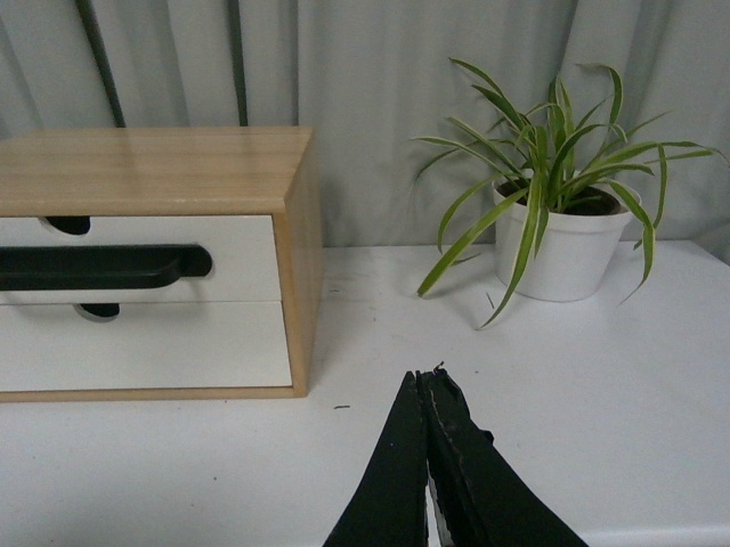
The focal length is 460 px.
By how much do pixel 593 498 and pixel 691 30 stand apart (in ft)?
1.812

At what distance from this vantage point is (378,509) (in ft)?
0.207

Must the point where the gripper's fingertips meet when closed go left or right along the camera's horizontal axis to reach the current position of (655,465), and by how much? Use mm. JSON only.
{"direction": "right", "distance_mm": 239}

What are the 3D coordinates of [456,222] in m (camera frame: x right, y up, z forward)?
(0.138, 0.085, 0.687)

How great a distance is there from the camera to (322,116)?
597 millimetres

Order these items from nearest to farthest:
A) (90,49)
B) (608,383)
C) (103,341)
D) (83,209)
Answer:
(83,209)
(103,341)
(608,383)
(90,49)

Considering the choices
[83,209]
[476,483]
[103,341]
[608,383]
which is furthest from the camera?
[608,383]

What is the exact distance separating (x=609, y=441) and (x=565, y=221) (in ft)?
0.773

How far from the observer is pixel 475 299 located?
0.589m

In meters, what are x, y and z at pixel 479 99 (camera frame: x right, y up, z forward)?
(0.150, 0.236, 0.594)

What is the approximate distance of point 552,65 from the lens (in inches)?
22.69

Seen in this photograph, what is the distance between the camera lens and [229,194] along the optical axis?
0.345 m

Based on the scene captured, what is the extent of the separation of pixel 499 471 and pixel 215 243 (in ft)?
1.038

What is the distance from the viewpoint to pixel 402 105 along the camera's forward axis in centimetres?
59.4

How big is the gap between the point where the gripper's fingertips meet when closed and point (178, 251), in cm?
29.1

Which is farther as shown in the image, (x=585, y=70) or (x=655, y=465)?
(x=585, y=70)

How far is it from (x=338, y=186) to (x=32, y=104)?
1.286 feet

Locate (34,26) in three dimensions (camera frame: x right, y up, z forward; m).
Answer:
(-0.371, 0.284, 0.507)

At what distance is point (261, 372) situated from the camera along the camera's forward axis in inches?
16.58

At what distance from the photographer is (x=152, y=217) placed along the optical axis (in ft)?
1.112

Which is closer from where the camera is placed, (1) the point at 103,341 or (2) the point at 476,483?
(2) the point at 476,483

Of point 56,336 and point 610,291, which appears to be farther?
point 610,291

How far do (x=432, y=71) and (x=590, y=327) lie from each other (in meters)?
0.372

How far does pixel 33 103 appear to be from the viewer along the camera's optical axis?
552 mm

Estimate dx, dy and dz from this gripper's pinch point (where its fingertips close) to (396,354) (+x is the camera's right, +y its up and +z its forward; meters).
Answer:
(0.026, -0.061, 0.402)

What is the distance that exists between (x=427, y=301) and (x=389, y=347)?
10.1 centimetres

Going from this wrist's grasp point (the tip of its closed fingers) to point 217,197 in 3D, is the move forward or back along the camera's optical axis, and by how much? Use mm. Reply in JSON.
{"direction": "forward", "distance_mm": 238}
